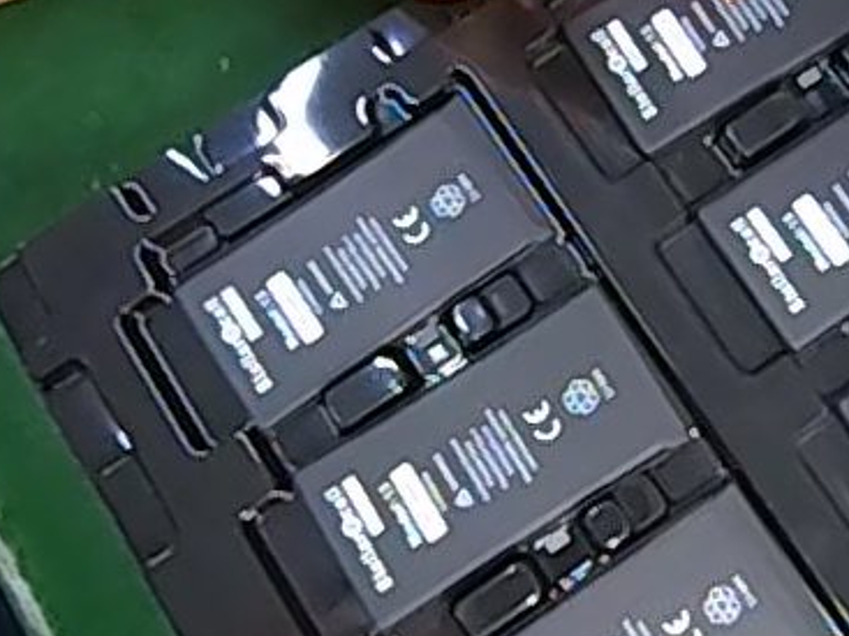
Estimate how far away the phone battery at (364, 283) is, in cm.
34.0
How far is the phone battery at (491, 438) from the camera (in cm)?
32.7
